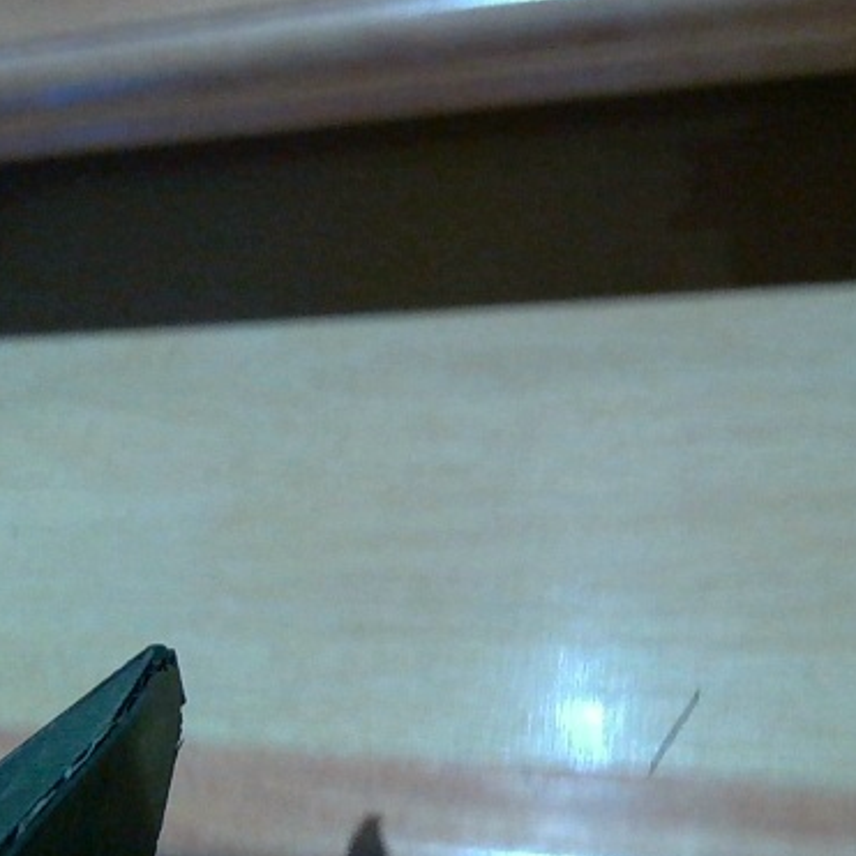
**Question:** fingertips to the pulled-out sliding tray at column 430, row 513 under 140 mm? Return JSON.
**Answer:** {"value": true}

